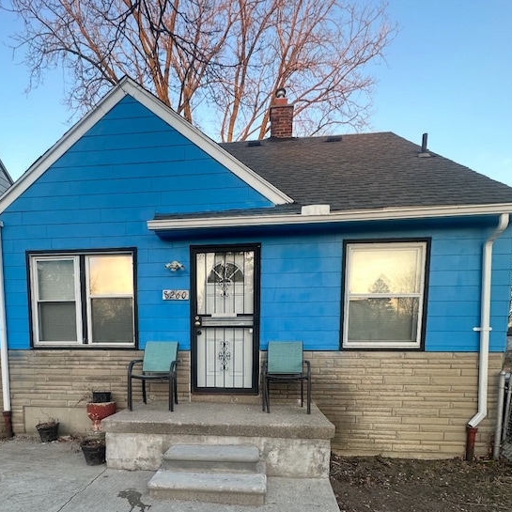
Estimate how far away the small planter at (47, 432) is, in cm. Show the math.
Opposite edges: (35, 427), (58, 427)
Physical size ≈ 29.9 cm
Size in the image = 58 − 35 = 23 px
Focal length ≈ 300 px
Depth = focal length × physical size ÷ size in the image = 300 × 29.9 ÷ 23 = 390.0 cm
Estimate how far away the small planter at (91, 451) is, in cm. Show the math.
Opposite edges: (93, 438), (93, 465)
Physical size ≈ 29.8 cm
Size in the image = 465 − 438 = 27 px
Depth = focal length × physical size ÷ size in the image = 300 × 29.8 ÷ 27 = 331.1 cm
